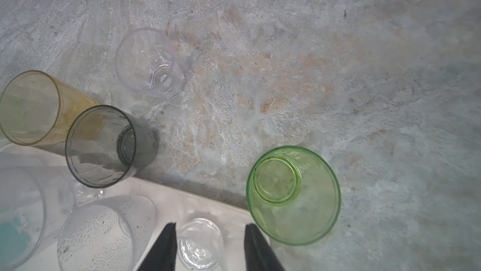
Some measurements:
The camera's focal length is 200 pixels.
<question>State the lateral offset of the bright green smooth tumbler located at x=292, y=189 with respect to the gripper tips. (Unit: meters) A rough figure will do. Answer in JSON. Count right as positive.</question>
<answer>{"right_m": 0.10}</answer>
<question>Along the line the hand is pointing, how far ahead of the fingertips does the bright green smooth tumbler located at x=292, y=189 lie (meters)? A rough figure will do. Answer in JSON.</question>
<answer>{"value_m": 0.11}</answer>
